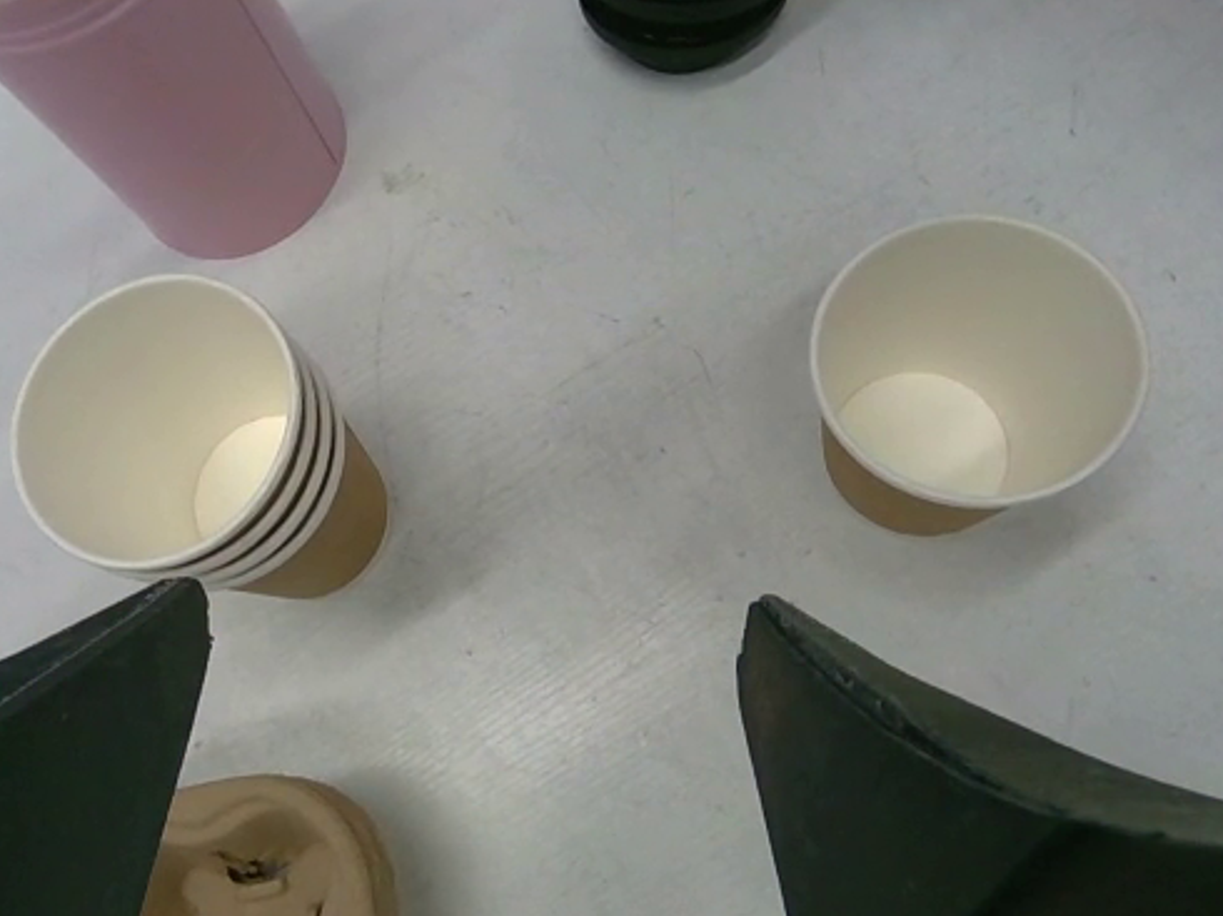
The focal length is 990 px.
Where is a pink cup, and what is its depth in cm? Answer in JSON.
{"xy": [160, 56], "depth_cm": 32.8}
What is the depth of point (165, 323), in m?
0.300
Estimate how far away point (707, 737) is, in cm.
34.4
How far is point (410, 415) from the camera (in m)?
0.401
